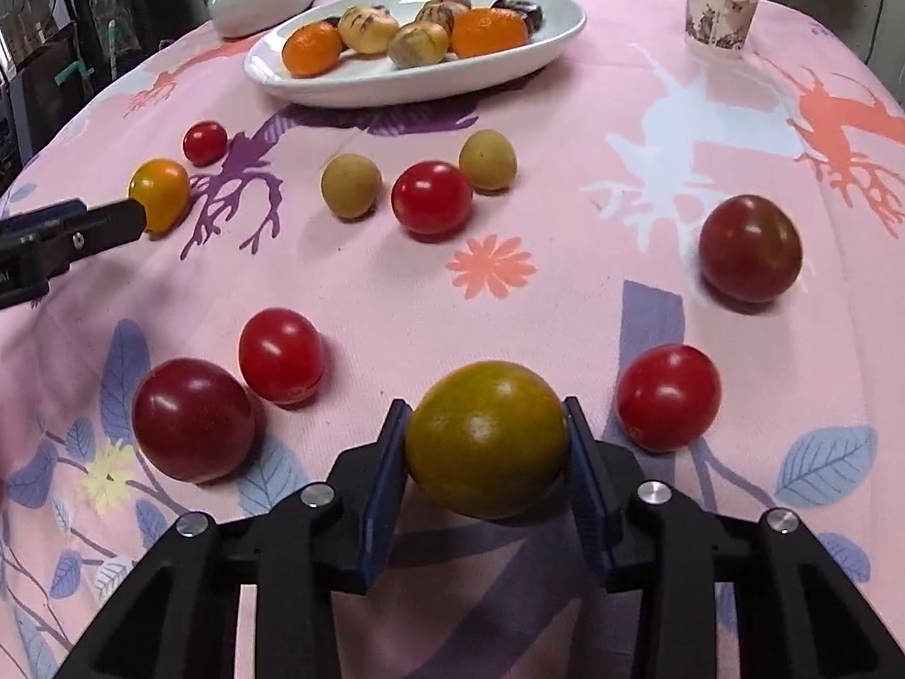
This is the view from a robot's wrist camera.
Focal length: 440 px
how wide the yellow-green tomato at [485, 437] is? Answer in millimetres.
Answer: 38 mm
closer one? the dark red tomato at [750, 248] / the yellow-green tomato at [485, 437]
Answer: the yellow-green tomato
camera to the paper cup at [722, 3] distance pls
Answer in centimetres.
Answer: 25 cm
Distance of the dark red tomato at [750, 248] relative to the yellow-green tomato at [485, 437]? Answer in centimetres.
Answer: 11 cm
